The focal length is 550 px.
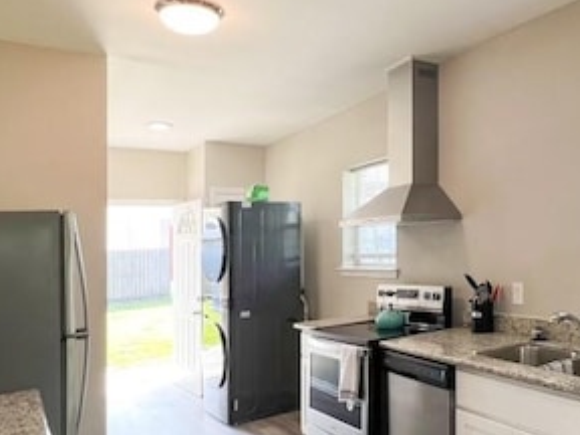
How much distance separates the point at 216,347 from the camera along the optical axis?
202 inches

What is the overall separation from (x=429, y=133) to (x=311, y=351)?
161 centimetres

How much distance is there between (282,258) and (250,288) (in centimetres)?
40

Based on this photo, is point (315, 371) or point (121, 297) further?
point (121, 297)

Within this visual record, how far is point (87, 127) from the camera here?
375 cm

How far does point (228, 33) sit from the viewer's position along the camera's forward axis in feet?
11.1

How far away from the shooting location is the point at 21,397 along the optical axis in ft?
7.94

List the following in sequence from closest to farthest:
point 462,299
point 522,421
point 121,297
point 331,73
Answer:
point 522,421 → point 462,299 → point 331,73 → point 121,297

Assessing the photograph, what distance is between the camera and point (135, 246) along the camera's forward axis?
1093 centimetres

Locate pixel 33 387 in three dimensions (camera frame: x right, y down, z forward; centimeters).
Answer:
(-105, 75, 264)

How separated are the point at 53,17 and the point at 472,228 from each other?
8.05ft

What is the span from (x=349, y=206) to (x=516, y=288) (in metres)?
2.22

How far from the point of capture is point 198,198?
263 inches

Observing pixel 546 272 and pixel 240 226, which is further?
pixel 240 226

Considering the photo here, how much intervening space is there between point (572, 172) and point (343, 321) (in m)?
2.05

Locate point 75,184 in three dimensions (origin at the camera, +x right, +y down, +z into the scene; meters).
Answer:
(-1.18, -0.16, 3.69)

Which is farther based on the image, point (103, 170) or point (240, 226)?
point (240, 226)

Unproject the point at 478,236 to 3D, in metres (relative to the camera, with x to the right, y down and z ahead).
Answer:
(1.14, 0.11, 3.15)

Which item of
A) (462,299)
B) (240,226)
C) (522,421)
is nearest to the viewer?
(522,421)

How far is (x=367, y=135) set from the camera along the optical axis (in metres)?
4.57

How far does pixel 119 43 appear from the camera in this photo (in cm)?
364

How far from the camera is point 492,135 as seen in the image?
3080 millimetres

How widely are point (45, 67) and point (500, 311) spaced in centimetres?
298
